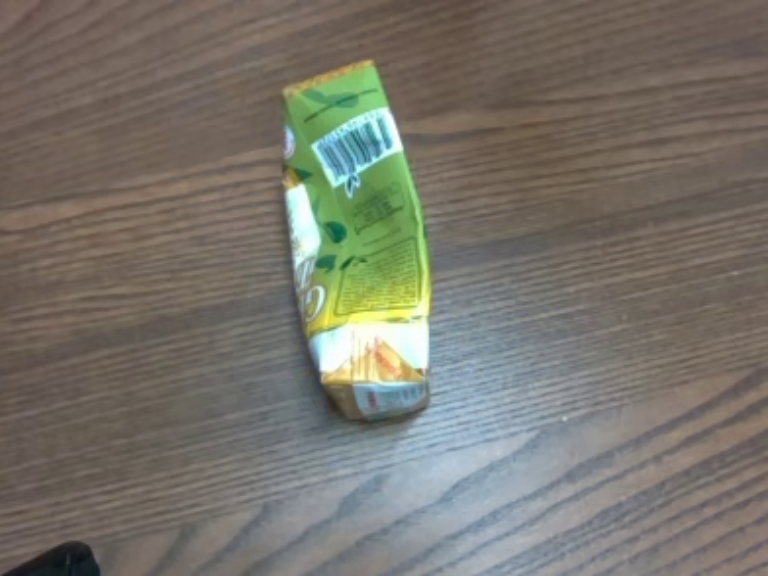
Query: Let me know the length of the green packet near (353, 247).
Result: I make the green packet near (353, 247) about 137 millimetres.
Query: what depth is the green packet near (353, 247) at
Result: Maybe 237 millimetres.
